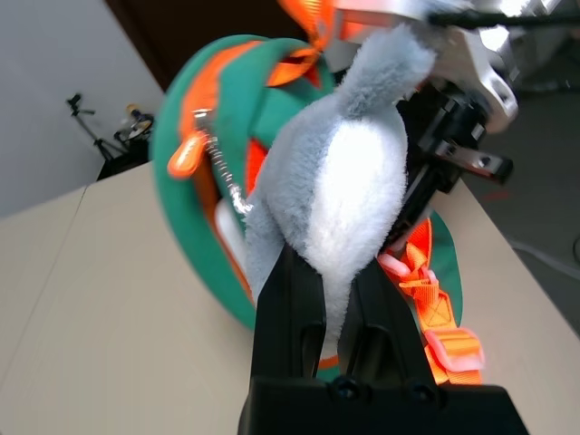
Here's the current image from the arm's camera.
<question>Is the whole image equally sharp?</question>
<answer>No, parts of it are blurry.</answer>
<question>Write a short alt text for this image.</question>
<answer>A black gripper grasps a grey and white plush item in front of a green and orange bag on a pale table.</answer>
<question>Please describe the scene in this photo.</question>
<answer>A black gripper holds a fuzzy grey and white plush item close to the camera. Behind it, a green bag with orange trim and straps rests on a pale tabletop, with metal and black robot parts at the upper right. A plain light wall and a small dark tripod-like stand are visible in the background.</answer>
<question>Compared with the point at (391, 320), is the point at (289, 85) farther from the camera?</question>
<answer>yes</answer>
<question>Could you estimate how far the plush charm @ (353, 173) is from the camera? Don't use digits.</question>
<answer>ten centimetres</answer>
<question>At what distance from the camera does the point at (247, 73) appear? Don't use digits.</question>
<answer>twenty centimetres</answer>
